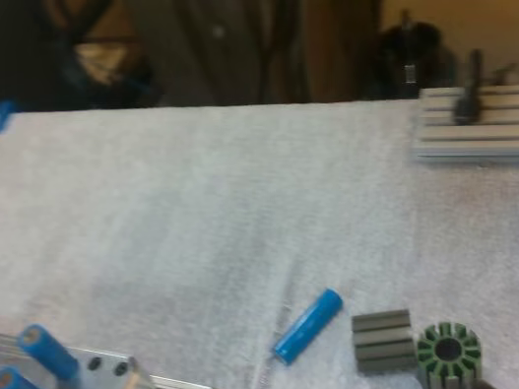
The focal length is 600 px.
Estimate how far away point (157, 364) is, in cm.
47.2
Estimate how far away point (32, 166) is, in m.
0.68
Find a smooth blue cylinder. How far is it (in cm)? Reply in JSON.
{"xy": [327, 305], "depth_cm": 45.2}
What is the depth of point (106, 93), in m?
1.75
